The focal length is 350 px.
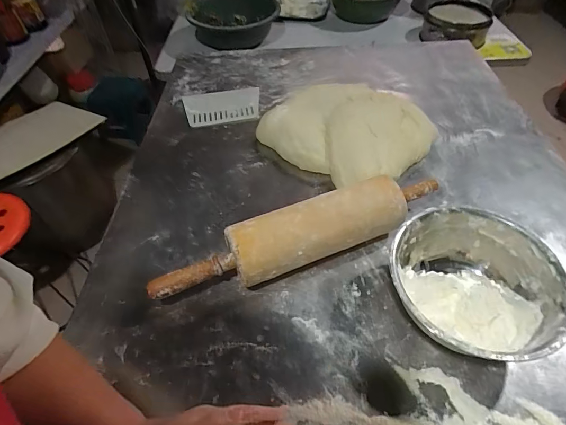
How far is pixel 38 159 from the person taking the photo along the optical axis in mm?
945

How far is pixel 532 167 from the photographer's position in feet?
1.861

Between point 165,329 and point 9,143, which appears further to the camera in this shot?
point 9,143

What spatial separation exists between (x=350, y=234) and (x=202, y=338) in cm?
22.8

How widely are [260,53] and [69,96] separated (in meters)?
0.840

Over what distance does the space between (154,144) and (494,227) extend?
542mm

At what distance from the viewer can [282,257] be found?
427 mm

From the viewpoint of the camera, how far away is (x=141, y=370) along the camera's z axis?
401 millimetres

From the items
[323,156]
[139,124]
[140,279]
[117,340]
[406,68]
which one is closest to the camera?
[117,340]

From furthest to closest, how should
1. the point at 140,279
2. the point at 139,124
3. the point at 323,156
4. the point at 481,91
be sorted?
1. the point at 139,124
2. the point at 481,91
3. the point at 323,156
4. the point at 140,279

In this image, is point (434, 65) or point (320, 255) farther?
point (434, 65)

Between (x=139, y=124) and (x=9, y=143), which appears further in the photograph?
(x=139, y=124)

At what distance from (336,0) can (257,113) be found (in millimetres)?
344

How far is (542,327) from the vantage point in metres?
0.375

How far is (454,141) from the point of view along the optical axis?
62.5 cm

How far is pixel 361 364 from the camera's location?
41.1 centimetres

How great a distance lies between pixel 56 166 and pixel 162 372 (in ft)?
2.687

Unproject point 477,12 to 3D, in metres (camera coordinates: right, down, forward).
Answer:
(0.435, -0.444, 0.778)

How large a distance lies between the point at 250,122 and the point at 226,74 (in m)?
0.145

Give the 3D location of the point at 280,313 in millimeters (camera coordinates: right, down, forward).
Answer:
(-3, 131, 453)

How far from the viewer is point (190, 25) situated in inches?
29.91

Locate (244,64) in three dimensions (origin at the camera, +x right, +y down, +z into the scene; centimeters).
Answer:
(-8.0, -31.1, 73.7)

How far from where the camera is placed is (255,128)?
649 mm
